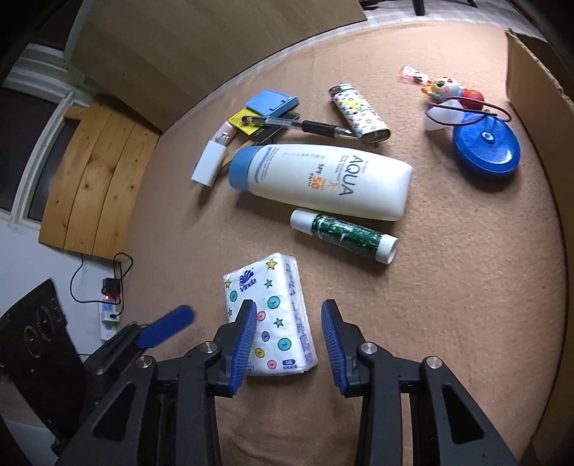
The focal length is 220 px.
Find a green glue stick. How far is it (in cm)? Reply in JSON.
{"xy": [344, 237], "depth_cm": 12.3}
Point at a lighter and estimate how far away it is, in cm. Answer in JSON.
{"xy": [359, 111], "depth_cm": 13.0}
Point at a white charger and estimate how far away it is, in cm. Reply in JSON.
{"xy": [210, 163], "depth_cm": 21.0}
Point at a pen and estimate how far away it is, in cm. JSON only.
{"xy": [301, 125], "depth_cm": 16.3}
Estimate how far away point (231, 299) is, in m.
0.147
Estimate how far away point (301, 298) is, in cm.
13.9
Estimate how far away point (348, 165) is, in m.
0.119
